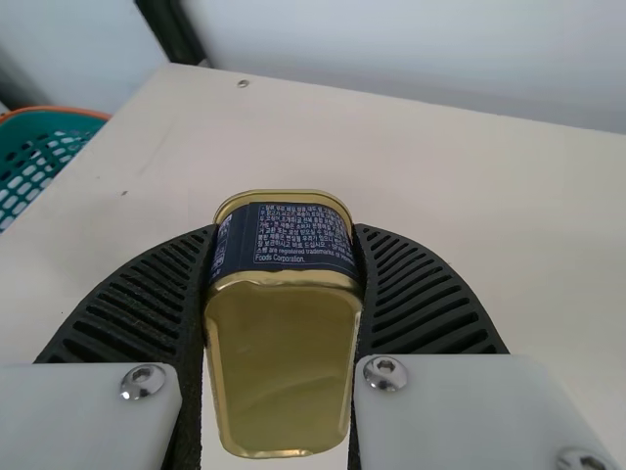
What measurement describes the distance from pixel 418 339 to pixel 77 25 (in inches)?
34.46

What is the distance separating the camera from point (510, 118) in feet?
1.24

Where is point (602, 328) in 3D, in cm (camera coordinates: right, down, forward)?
(20.0, 6.5, 26.4)

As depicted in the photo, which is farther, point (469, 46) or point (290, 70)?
point (290, 70)

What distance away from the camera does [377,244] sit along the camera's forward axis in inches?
4.31

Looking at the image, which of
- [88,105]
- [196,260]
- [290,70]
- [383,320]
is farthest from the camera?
[88,105]

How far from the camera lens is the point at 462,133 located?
384mm

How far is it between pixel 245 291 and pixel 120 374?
37 millimetres

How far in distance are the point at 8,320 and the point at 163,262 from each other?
0.43 metres

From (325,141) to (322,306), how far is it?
1.146ft

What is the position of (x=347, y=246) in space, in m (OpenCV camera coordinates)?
(0.010, 0.003, 0.110)

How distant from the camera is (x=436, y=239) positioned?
1.086ft

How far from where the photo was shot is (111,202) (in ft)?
1.52

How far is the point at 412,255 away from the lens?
0.10 m

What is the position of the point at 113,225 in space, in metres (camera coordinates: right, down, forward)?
(-0.230, -0.010, 0.440)

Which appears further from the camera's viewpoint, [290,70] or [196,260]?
[290,70]

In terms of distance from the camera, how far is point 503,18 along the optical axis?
35.3 centimetres

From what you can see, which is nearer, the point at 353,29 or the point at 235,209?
the point at 235,209

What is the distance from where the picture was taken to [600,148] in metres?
0.34

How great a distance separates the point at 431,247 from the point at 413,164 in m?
0.10

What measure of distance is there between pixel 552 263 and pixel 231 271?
0.29 metres

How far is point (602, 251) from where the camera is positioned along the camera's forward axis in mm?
291

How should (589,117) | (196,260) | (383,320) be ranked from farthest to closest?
(589,117)
(196,260)
(383,320)
